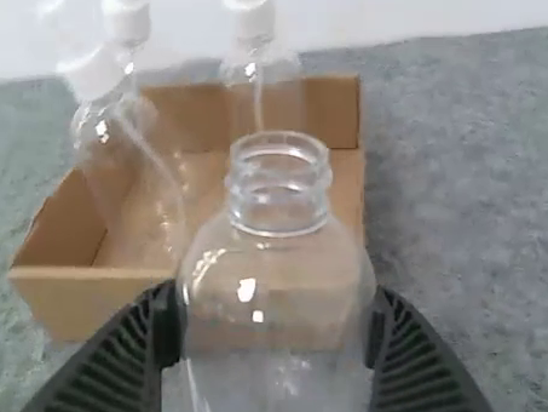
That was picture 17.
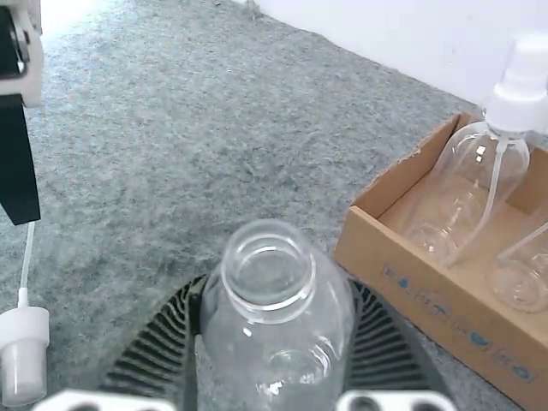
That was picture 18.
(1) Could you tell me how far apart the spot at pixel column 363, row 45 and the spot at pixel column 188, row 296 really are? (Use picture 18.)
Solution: 43.2 centimetres
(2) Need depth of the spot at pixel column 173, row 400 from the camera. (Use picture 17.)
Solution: 22.8 centimetres
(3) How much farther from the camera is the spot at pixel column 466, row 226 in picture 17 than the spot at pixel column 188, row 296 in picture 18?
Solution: 18.4 centimetres
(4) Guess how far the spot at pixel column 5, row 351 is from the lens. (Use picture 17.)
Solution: 27.9 centimetres
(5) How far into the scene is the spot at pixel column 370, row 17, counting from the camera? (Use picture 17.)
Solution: 45.1 centimetres
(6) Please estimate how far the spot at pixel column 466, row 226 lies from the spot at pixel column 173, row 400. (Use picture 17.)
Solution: 17.8 centimetres
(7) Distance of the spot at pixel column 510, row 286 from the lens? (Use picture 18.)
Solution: 25.9 centimetres
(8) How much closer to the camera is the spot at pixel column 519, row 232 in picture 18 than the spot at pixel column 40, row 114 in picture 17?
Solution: 15.4 centimetres
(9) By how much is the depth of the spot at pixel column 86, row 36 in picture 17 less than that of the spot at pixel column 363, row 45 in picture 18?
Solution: 24.6 centimetres
